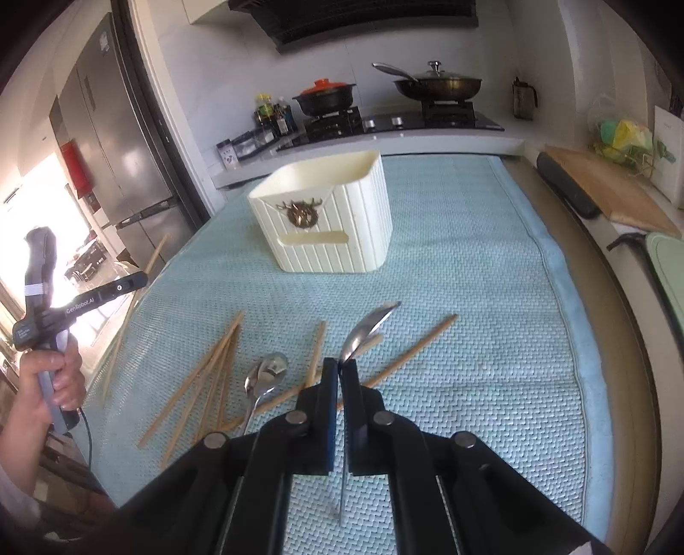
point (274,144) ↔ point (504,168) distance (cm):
88
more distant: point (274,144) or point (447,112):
point (274,144)
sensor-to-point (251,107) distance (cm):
97
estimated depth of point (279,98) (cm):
100
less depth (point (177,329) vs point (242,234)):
point (177,329)
